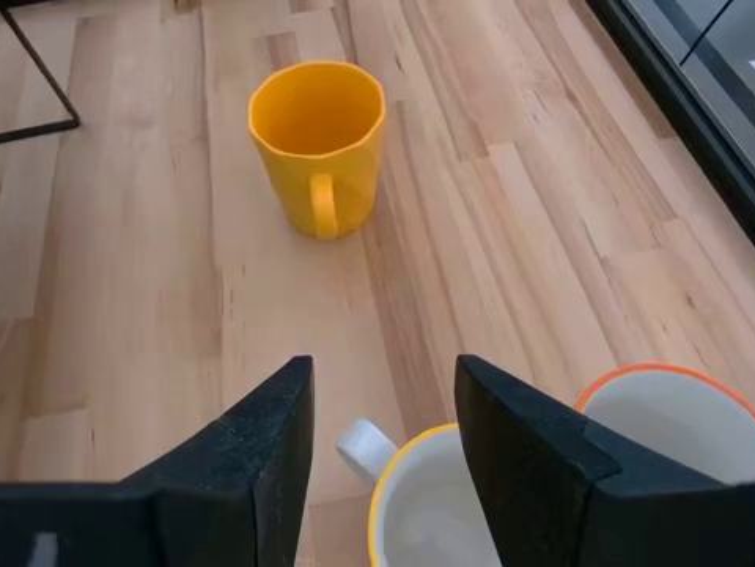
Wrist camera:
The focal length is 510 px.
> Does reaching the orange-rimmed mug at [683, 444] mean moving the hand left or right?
right
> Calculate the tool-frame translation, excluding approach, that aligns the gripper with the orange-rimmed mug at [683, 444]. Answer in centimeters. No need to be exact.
right by 15, then down by 10
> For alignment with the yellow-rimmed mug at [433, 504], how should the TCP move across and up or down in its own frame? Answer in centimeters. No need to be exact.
right by 4, then down by 17
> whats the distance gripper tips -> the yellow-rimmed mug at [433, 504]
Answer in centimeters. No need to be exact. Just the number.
22
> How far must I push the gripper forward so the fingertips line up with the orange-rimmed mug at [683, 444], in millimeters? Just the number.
100
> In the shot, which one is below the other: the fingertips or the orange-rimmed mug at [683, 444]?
the orange-rimmed mug at [683, 444]
